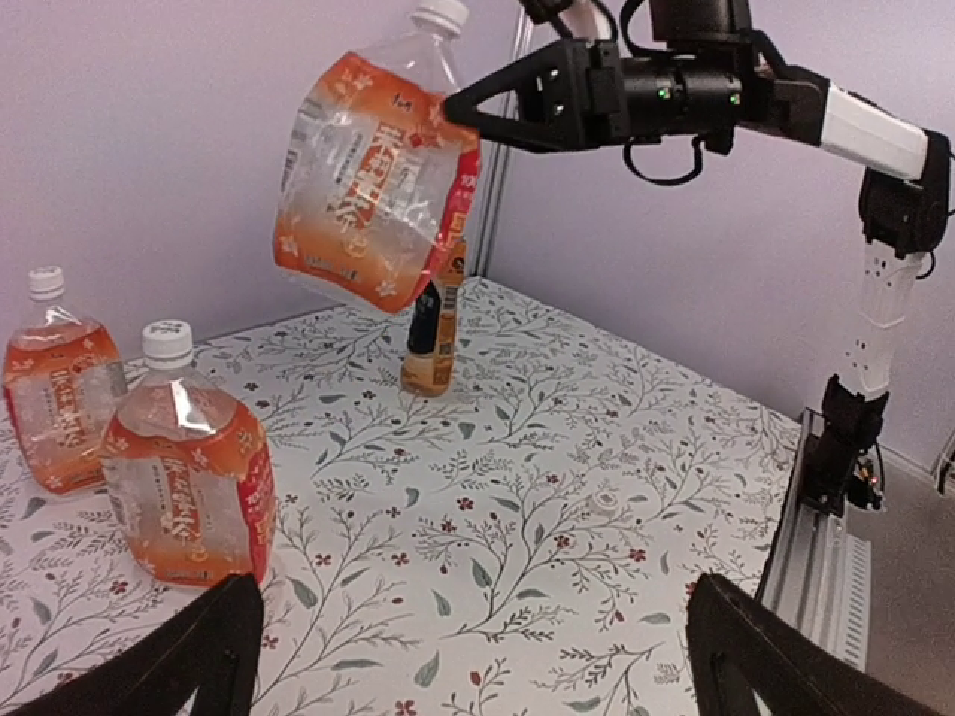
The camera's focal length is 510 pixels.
1. To move the bottle at <64, 379> toward the frame edge it is already nearest, should the wrist yaw left or right?
right
2. During a right-to-left gripper sweep in the camera's view, is the bottle at <64, 379> reached after or before the gripper's present spot?
after
3. Is it true that the white cap at <167, 339> is anywhere but the right half of the image?
yes
4. Is the gripper's horizontal pixel coordinate smaller or larger than the white cap at <167, 339>'s, when x is measured from the right edge of the camera image?
smaller
